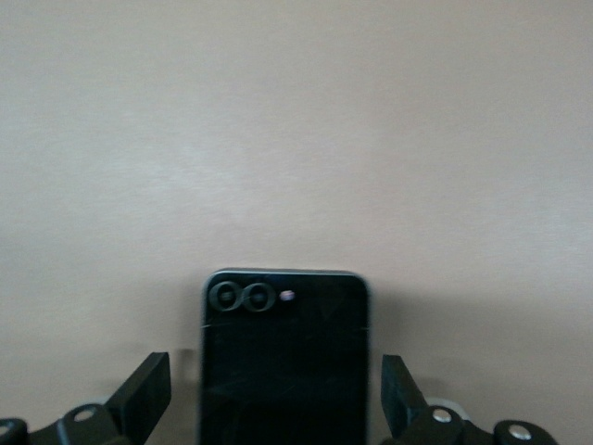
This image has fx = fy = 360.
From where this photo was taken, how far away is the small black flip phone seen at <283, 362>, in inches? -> Roughly 5.8 in from the viewpoint.
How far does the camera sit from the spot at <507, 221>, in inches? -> 6.7 in, roughly.
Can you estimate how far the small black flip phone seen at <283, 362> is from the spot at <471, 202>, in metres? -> I get 0.113 m.
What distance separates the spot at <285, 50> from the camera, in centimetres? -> Depth: 16.7 cm.
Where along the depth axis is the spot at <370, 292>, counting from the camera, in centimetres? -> It's about 15.5 cm away.
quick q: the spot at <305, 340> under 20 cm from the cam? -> Yes
